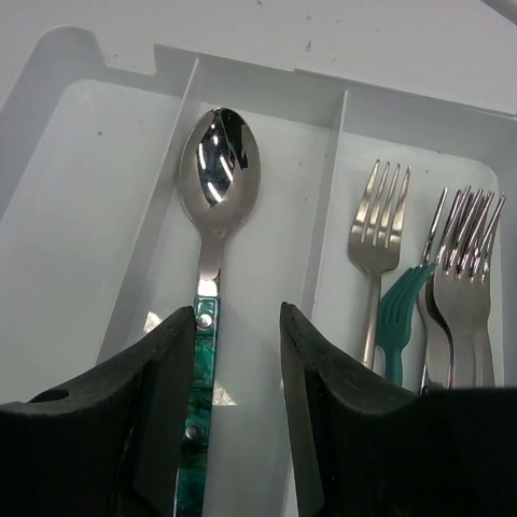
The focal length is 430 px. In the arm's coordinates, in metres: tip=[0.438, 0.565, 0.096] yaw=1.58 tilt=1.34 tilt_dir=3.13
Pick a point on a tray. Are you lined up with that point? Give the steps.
Tray: at (64, 248)
Where the gripper would land, going straight down: (231, 351)
Offset right in the picture ≈ -0.083 m
Offset up in the picture ≈ 0.050 m
Picture right, in the arm's axes = (cos(yaw), sin(yaw)) = (cos(1.58), sin(1.58)) = (-0.009, 1.000)
Picture up, in the arm's axes = (-sin(yaw), cos(yaw)) = (-1.000, -0.009)
Move = offset right * picture right + offset up * picture up = -0.083 * (-0.009, 1.000) + 0.050 * (-1.000, -0.009) = (-0.049, -0.083) m
Target = tip + move = (0.438, 0.565) + (-0.049, -0.083) = (0.389, 0.482) m
Distance to move = sqrt((-0.049)^2 + (-0.083)^2) = 0.096 m
Lined up (within 0.02 m)? 0.096 >= 0.02, so no
